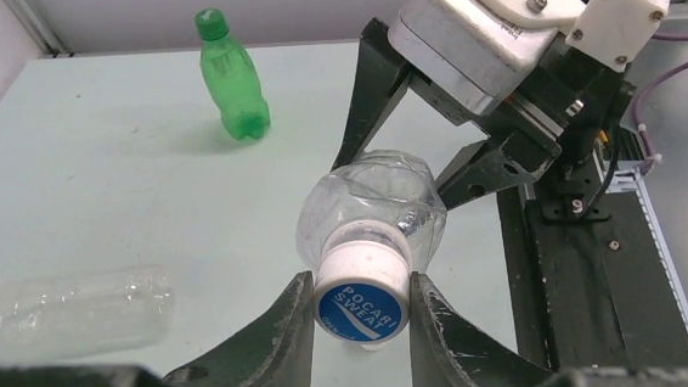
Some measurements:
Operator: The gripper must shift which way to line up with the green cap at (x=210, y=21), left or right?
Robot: Left
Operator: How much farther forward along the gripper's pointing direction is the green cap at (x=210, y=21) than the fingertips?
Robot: 393 mm
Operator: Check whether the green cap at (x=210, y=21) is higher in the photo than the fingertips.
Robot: Yes
